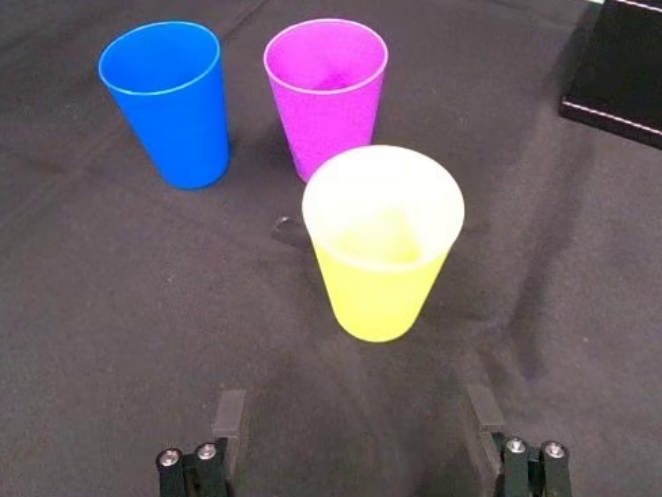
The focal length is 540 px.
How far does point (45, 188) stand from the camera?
33.2 cm

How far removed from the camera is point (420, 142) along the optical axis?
1.137 feet

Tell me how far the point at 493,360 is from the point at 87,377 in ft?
0.649

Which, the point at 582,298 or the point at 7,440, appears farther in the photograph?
the point at 582,298

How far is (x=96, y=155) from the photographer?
13.69 inches

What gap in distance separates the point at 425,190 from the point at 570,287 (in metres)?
0.109

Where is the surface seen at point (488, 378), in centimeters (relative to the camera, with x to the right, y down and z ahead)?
(7.4, 6.1, 25.4)

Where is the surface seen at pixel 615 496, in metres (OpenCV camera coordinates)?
(0.118, 0.103, 0.224)

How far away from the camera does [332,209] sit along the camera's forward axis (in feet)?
0.783

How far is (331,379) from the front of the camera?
25.6 cm

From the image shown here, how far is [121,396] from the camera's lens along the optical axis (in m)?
0.254

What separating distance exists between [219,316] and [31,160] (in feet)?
0.601

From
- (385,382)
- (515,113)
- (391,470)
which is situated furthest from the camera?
(515,113)

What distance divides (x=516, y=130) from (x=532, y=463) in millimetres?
252

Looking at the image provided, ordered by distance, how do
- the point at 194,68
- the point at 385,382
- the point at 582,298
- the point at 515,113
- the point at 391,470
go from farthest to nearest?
the point at 515,113 > the point at 194,68 > the point at 582,298 > the point at 385,382 > the point at 391,470

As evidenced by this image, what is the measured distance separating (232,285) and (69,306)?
0.087 m

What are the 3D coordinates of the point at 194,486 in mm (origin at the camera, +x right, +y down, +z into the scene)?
(-38, 67, 149)

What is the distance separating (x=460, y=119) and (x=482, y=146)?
2.8 centimetres

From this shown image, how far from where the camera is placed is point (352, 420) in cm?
24.5

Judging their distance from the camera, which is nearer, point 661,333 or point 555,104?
point 661,333

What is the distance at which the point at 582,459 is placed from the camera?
23.3 cm

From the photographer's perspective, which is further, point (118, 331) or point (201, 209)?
point (201, 209)

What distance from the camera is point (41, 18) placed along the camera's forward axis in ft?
1.465
